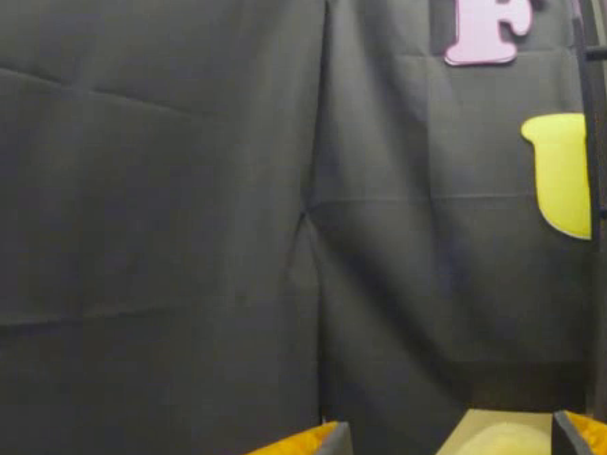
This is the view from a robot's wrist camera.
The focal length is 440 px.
Query: I'm checking: the spot at pixel (211,368) further than 40 inches from the camera?
Result: Nope.
Query: whats closer to the camera the spot at pixel (541,143) or the spot at pixel (391,299)
Result: The spot at pixel (541,143).
Query: Quick sanity check: the spot at pixel (575,231) more than 50 inches out from the camera?
Result: Nope.
Query: How far is the spot at pixel (117,420) from me, looking through this camera (inches)? Round it. Spell it out.
Result: Twenty-six inches.
Query: Checking: how far is the spot at pixel (380,25) from my camera right now (inches)? Round it. Spell it out.
Result: Forty-four inches.
Query: How far from the camera would you say the spot at pixel (336,219) is (inches)? Round it. Spell it out.
Result: Forty-five inches.
Query: I'm wondering how far the spot at pixel (541,143) is from the spot at pixel (575,231). I need it in inches. Round it. Spell it out.
Result: Nine inches.
